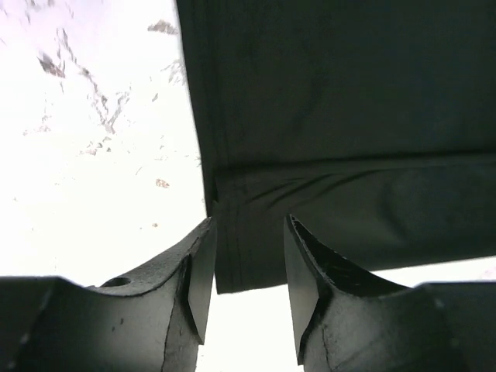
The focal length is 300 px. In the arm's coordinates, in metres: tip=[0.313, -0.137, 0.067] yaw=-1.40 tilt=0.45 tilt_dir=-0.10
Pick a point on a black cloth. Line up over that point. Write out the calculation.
Black cloth: at (345, 112)
Going straight down, the gripper lands at: (238, 176)
Offset right in the image: about 0.069 m
Offset up in the image: about 0.041 m
Image right, in the arm's axes = (cos(yaw), sin(yaw)) = (cos(-1.40), sin(-1.40)) = (0.170, -0.985)
Image up, in the arm's axes = (-sin(yaw), cos(yaw)) = (0.985, 0.170)
Move = offset right * image right + offset up * image up = 0.069 * (0.170, -0.985) + 0.041 * (0.985, 0.170) = (0.052, -0.061) m
New position = tip + move = (0.313, -0.137) + (0.052, -0.061) = (0.365, -0.198) m
Length of the move = sqrt(0.052^2 + (-0.061)^2) = 0.080 m
Lined up before moving (within 0.02 m)? 0.080 >= 0.02, so no
